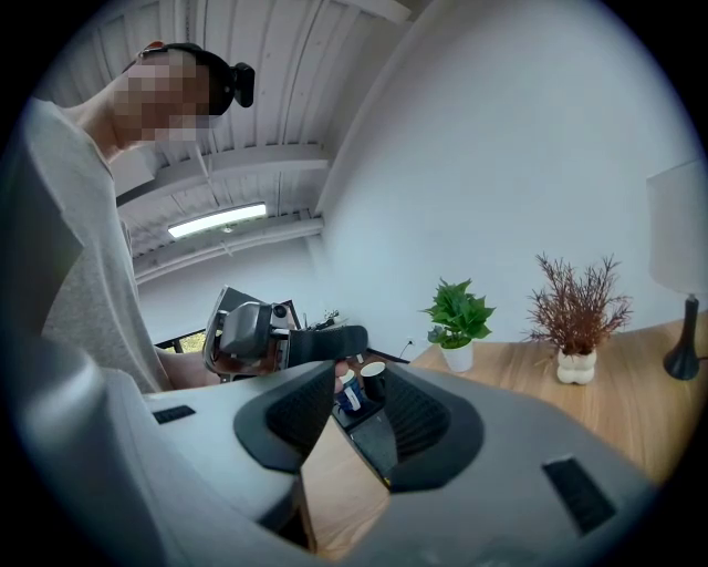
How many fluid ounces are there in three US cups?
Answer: 24 fluid ounces
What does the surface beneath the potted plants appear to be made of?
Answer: The surface appears to be made of wood.
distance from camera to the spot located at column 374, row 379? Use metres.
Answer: approx. 0.387 m
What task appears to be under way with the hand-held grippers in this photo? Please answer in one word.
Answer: Grasping
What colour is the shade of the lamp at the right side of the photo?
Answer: White
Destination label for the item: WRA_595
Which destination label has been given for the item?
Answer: WRA_595
